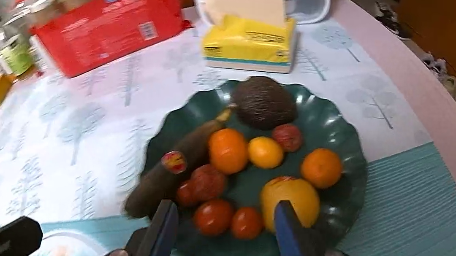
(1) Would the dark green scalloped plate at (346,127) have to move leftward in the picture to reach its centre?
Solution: Yes
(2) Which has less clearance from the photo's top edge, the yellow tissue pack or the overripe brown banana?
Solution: The yellow tissue pack
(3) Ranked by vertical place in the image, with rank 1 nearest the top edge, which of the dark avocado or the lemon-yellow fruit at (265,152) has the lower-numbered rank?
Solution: The dark avocado
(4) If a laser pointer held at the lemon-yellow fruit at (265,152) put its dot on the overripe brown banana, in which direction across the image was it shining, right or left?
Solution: Left
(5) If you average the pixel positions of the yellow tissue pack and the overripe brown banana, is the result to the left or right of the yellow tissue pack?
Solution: Left
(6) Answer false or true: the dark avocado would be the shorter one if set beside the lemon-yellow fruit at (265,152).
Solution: False
